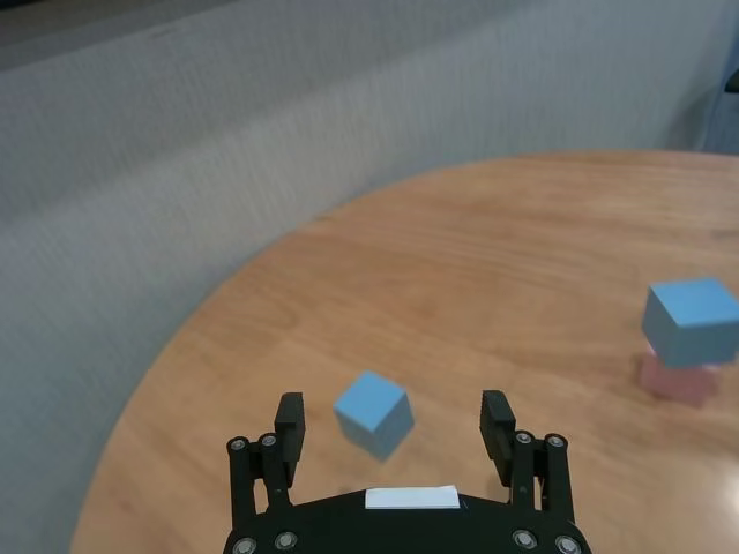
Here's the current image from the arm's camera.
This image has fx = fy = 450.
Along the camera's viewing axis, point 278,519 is 4.3 inches out.
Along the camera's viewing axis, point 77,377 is 15.5 inches out.
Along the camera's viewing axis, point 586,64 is 27.6 inches out.
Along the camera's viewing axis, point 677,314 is 8.1 inches out.
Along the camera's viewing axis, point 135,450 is 11.5 inches out.
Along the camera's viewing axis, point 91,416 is 16.3 inches out.
